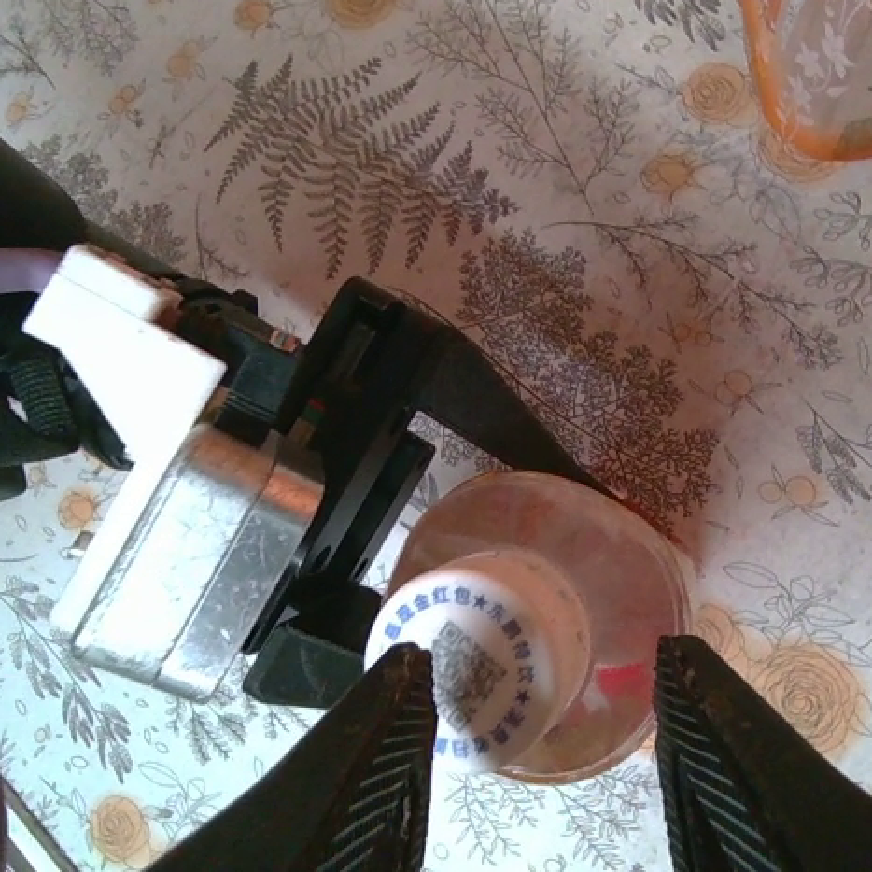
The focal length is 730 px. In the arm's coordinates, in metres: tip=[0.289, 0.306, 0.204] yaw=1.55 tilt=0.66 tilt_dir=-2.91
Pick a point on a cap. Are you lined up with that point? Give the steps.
Cap: pixel (480, 682)
Where the gripper would land if lowered straight down: (549, 670)
Error right in the image: about -0.010 m
Error up in the image: about -0.002 m
Image right, in the arm's axes = (cos(yaw), sin(yaw)) = (cos(1.55), sin(1.55)) = (0.021, 1.000)
Image up, in the arm's axes = (-sin(yaw), cos(yaw)) = (-1.000, 0.021)
Move = error right * image right + error up * image up = -0.010 * (0.021, 1.000) + (-0.002) * (-1.000, 0.021) = (0.002, -0.010) m
Goal = tip + move = (0.289, 0.306) + (0.002, -0.010) = (0.291, 0.296) m
Distance to move = sqrt(0.002^2 + (-0.010)^2) = 0.010 m
Lined up (within 0.02 m)? 0.010 < 0.02, so yes
